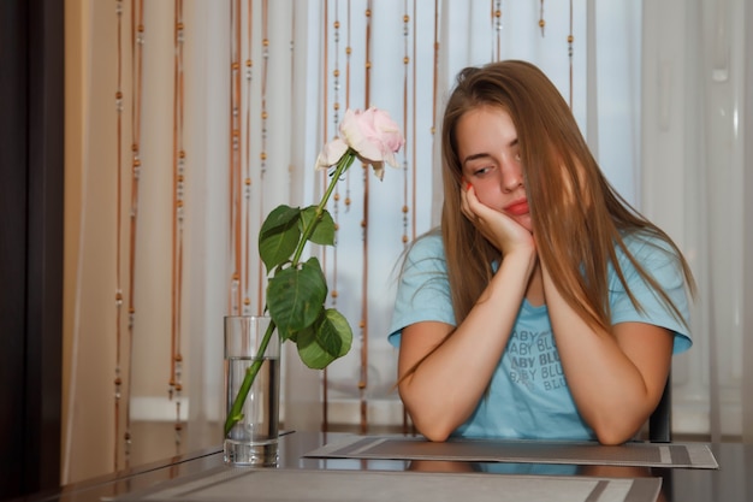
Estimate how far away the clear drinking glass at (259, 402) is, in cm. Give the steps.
Edges: (252, 316), (251, 465)
Physical size ≈ 15.0 cm
Size in pixels = √((252 - 251)² + (465 - 316)²) = 149 px
Focal length ≈ 1000 px
Distance = focal length × physical size / size in pixels = 1000 × 15.0 / 149 = 100.7 cm
